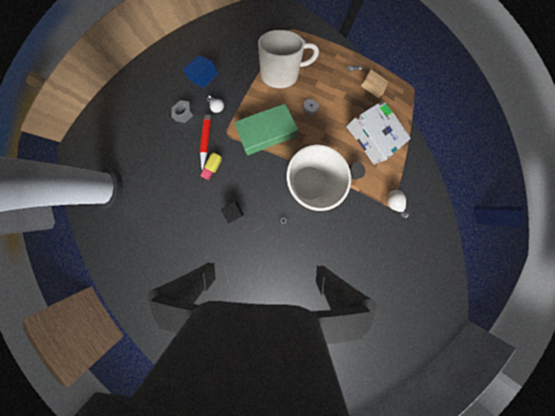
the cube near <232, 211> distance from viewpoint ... 294mm
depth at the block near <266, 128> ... 283mm
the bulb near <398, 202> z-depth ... 290mm
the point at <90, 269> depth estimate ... 310mm
